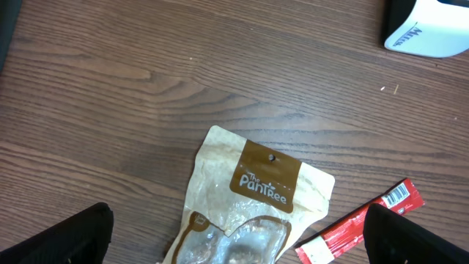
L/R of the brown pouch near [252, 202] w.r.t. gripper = right
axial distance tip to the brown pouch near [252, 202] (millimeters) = 117
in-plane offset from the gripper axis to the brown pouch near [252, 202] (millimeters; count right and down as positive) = 18, 99
